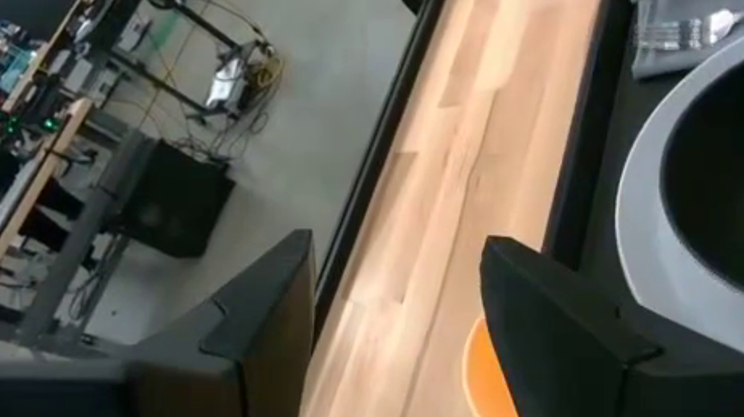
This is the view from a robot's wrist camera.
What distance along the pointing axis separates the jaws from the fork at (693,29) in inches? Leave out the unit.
12.1
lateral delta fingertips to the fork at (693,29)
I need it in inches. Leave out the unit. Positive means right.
9.8
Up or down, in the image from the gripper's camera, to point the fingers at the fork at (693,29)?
up
